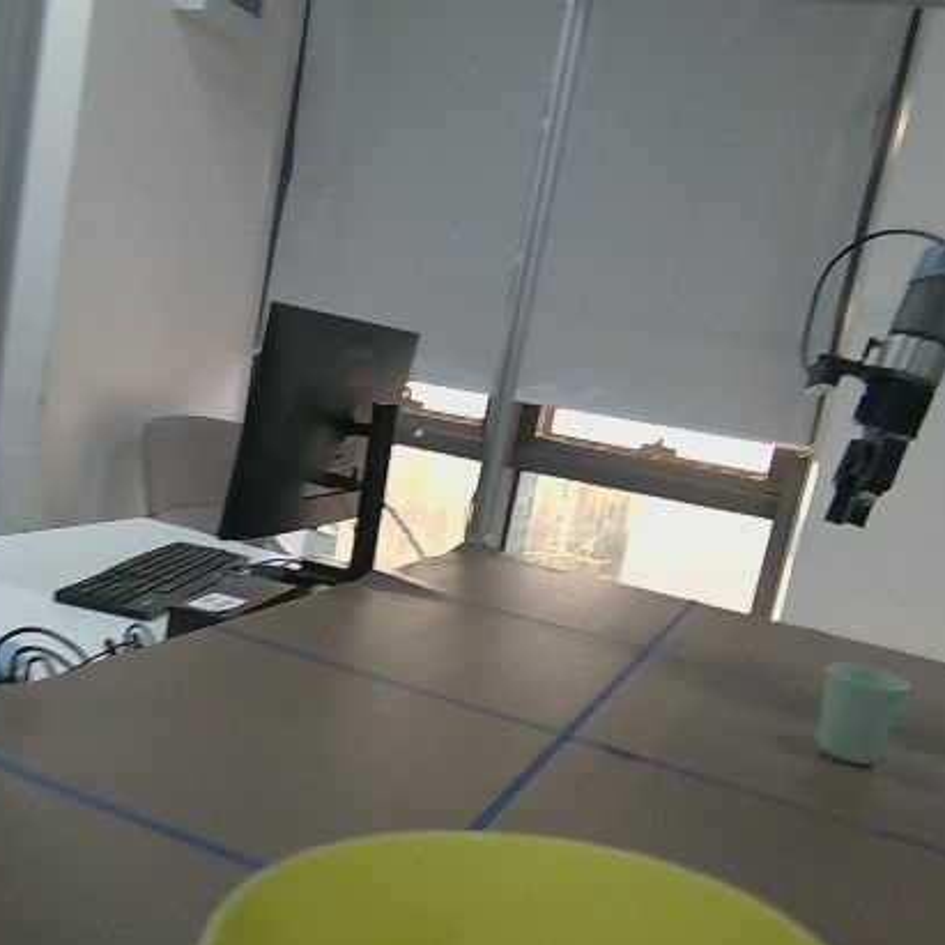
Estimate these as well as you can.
Question: What is the longest measurement of the green cup at column 861, row 695? Tell me briefly.
Answer: Roughly 0.104 m.

Question: Tell me the distance from the camera to the green cup at column 861, row 695. Tell me briefly.
Answer: About 1.042 m.

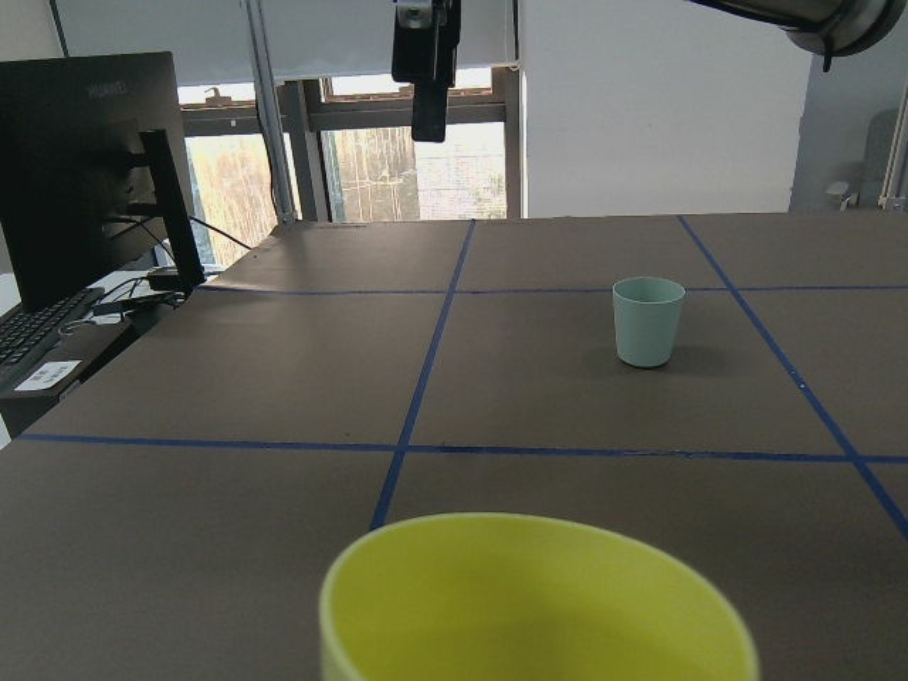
Question: Tell me the distance from the camera to the green cup at column 647, row 301. Tell me briefly.
Answer: About 0.756 m.

